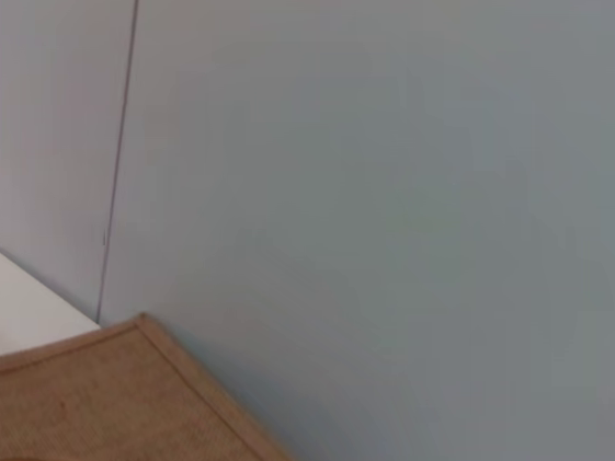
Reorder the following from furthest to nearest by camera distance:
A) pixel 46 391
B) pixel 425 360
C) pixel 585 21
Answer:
pixel 46 391 > pixel 425 360 > pixel 585 21

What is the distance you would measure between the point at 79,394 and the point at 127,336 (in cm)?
6.9

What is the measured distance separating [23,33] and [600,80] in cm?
46.3

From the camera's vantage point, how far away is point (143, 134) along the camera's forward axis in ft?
1.615

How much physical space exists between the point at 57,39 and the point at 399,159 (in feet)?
1.059

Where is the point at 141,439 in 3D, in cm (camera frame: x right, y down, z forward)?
(-10.2, 12.9, 41.4)

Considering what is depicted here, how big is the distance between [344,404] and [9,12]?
42.8 cm

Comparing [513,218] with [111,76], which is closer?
[513,218]

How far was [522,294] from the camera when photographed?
1.095ft

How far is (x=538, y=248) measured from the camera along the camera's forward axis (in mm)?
324

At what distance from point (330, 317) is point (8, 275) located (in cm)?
34.8

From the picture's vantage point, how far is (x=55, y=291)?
60.3 centimetres

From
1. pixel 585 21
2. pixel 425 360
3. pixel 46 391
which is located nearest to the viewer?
pixel 585 21

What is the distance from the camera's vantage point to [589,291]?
31.3cm

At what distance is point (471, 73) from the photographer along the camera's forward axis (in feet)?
1.080

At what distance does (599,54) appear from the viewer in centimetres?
29.1

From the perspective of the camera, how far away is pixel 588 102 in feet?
0.977

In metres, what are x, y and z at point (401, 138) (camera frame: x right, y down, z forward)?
(0.051, -0.050, 0.359)

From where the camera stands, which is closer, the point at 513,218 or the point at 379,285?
the point at 513,218

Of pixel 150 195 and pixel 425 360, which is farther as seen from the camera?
pixel 150 195

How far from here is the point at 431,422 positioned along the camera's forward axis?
15.01 inches

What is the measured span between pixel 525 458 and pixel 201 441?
0.192 metres

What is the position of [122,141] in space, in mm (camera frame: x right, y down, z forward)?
(-141, -68, 510)
